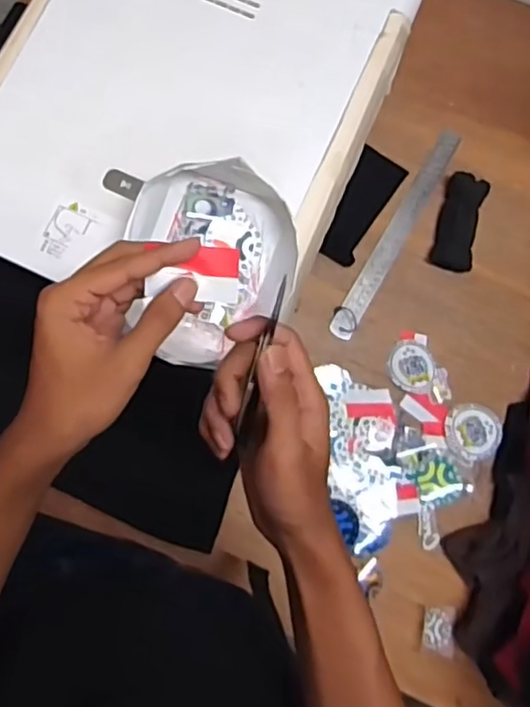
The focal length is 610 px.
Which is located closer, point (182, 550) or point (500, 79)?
point (182, 550)

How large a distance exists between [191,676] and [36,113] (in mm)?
560

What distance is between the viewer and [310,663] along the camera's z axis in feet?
1.43

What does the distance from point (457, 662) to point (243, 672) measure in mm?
281

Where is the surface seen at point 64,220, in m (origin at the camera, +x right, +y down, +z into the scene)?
(-0.203, -0.135, 0.590)

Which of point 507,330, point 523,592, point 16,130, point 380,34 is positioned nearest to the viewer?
point 16,130

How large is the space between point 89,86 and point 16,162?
0.376 feet

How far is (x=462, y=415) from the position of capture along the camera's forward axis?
0.80m

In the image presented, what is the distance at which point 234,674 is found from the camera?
0.62 meters

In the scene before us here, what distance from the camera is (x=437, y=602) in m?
0.78

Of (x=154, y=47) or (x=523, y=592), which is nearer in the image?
(x=154, y=47)

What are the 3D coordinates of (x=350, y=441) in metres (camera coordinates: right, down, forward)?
(0.096, 0.096, 0.785)

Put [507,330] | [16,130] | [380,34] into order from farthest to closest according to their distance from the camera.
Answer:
1. [507,330]
2. [380,34]
3. [16,130]

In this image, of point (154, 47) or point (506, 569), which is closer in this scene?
point (154, 47)

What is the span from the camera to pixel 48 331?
1.143 feet

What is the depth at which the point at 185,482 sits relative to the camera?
2.472 ft

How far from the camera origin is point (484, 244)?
81.7 centimetres

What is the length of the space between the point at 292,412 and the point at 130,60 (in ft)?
1.44

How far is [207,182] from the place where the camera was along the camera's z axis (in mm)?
608

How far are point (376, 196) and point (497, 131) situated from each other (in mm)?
203

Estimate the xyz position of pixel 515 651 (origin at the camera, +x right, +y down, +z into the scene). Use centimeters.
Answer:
(23.7, 27.8, 70.9)

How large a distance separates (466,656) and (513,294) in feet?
1.36

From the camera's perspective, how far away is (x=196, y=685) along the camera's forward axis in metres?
0.61
